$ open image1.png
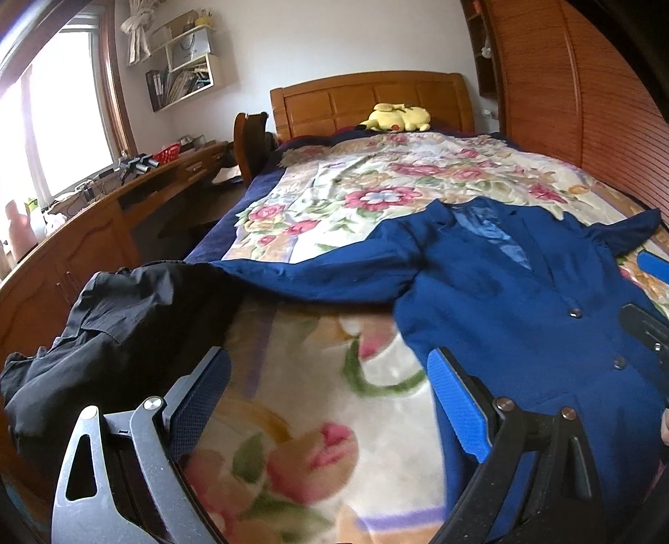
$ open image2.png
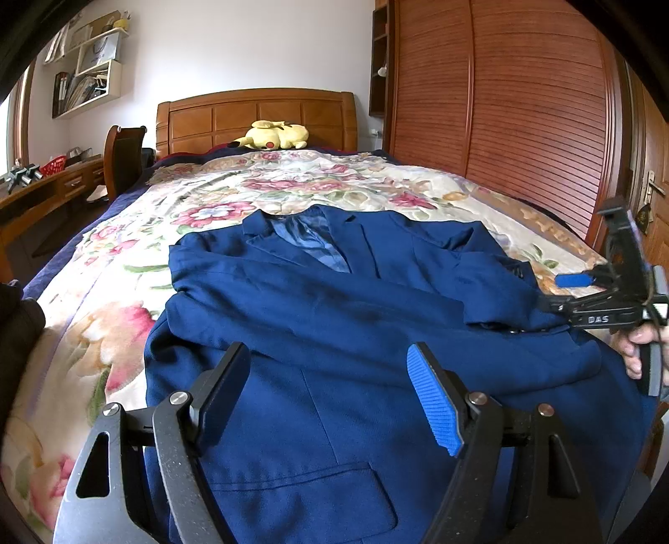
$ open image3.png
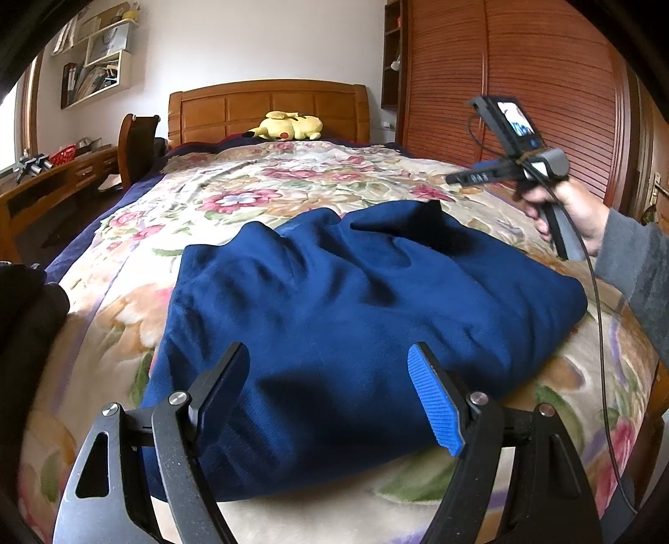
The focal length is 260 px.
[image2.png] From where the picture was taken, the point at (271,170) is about 1054 mm away.
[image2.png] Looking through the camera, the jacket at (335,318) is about 216 mm away.
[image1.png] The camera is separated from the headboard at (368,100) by 1396 mm.
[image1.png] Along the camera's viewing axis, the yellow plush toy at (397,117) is 1266 mm out.
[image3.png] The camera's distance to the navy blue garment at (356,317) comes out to 162 mm.
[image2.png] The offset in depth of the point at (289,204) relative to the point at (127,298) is 327 mm.
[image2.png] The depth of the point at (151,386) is 153 mm.
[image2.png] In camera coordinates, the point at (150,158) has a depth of 1182 mm.
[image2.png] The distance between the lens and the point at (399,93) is 1264 mm.
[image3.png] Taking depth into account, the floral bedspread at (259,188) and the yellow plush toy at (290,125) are 952 mm apart.
